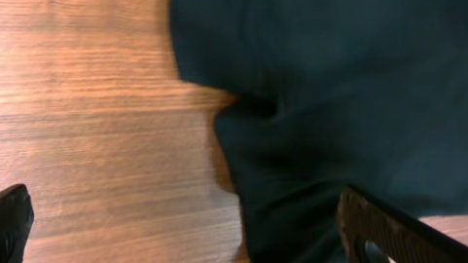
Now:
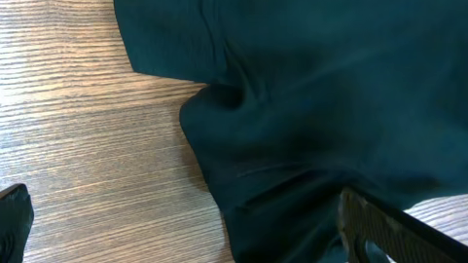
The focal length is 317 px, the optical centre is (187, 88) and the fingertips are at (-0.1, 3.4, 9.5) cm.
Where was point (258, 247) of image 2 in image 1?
[273, 248]
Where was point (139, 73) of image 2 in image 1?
[183, 81]
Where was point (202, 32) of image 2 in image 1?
[242, 49]
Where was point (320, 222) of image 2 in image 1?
[331, 228]
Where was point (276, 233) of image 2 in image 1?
[289, 236]
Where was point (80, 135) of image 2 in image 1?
[126, 132]
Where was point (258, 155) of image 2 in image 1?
[279, 163]
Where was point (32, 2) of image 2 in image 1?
[97, 12]
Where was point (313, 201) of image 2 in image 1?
[324, 209]
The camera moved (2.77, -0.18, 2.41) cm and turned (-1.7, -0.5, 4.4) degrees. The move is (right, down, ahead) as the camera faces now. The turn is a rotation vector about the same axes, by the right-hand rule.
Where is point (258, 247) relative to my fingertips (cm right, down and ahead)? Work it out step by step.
In image 1: (273, 248)
Lens distortion: small
Without the rotation = (273, 248) rotated by (1.7, 0.5, -4.4) degrees = (286, 230)
Disparity in x = 286 - 258 = 28 px
Pixels from centre = 286 - 187 = 99 px
Depth = (focal length · move right - pixels from centre · move ahead) / disparity = (317 · 2.77 - 99 · 2.41) / 28 = (878.09 - 238.59) / 28 = 639.5 / 28 = 22.8 cm
Right of the camera = (x - centre x) · depth / focal length = (258 - 187) · 22.8 / 317 = 5.1 cm
Down from the camera = (y - centre y) · depth / focal length = (247 - 88) · 22.8 / 317 = 11.4 cm
From the fingertips = (right, down, depth) - fingertips = (5.1, 11.4, 22.8) - (-0.1, 3.4, 9.5) = (5.2, 8.0, 13.3) cm
If I closed now, would that point be between the fingertips? no
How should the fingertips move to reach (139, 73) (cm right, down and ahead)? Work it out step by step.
In image 1: (183, 81)
Lens distortion: small
Without the rotation = (183, 81) rotated by (1.7, 0.5, -4.4) degrees = (185, 72)
Disparity in x = 185 - 139 = 46 px
Pixels from centre = 185 - 187 = -2 px
Depth = (focal length · move right - pixels from centre · move ahead) / disparity = (317 · 2.77 - (-2) · 2.41) / 46 = (878.09 - (-4.82)) / 46 = 882.91 / 46 = 19.2 cm
Right of the camera = (x - centre x) · depth / focal length = (139 - 187) · 19.2 / 317 = -2.9 cm
Down from the camera = (y - centre y) · depth / focal length = (73 - 88) · 19.2 / 317 = -0.9 cm
From the fingertips = (right, down, depth) - fingertips = (-2.9, -0.9, 19.2) - (-0.1, 3.4, 9.5) = (-2.8, -4.3, 9.7) cm
If I closed now, would that point be between the fingertips? no
